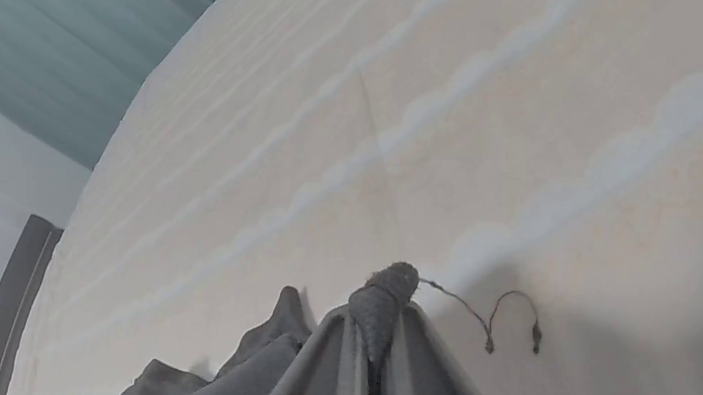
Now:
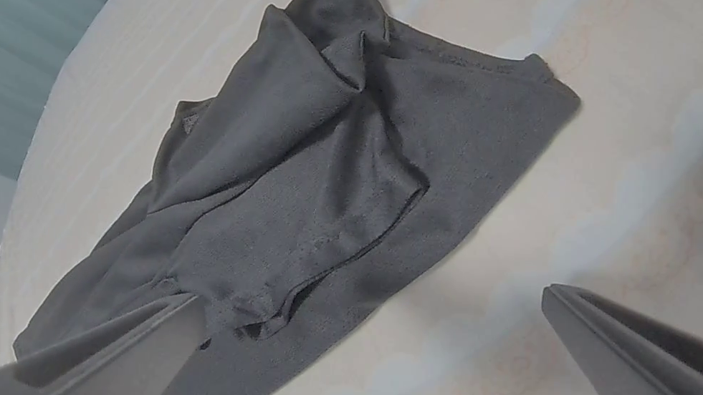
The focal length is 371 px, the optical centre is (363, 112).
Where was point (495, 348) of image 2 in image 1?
out of view
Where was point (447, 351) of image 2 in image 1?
out of view
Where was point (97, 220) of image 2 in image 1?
[104, 371]
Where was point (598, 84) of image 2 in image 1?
out of view
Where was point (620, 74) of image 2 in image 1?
out of view
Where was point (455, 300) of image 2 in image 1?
out of view
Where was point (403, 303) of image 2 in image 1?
out of view
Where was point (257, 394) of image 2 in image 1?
out of view
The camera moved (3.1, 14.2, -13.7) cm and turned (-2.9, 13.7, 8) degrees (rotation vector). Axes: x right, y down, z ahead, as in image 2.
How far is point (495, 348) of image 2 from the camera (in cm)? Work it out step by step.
Match in image 1: out of view, so can't triangulate
Depth by eye ≈ 10.7 cm
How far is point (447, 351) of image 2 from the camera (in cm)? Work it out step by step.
Match in image 1: out of view, so can't triangulate
Depth by eye ≈ 11.5 cm
